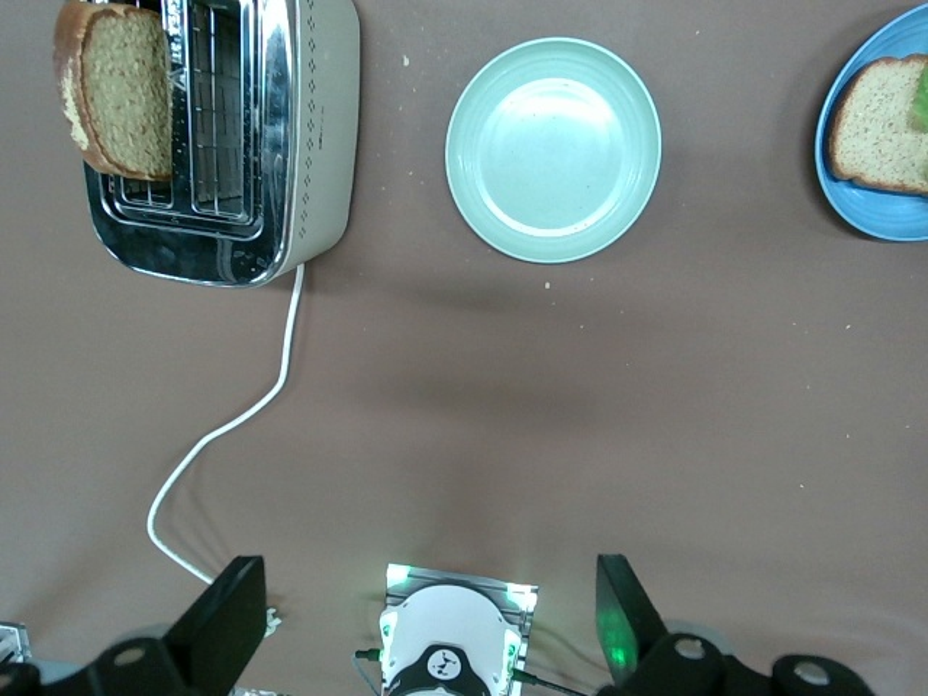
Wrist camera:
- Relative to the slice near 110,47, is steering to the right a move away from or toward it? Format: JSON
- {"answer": "away from"}
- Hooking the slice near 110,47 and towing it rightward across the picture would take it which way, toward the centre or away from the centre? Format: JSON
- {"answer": "toward the centre"}
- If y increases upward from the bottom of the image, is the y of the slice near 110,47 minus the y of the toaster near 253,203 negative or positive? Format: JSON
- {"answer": "positive"}
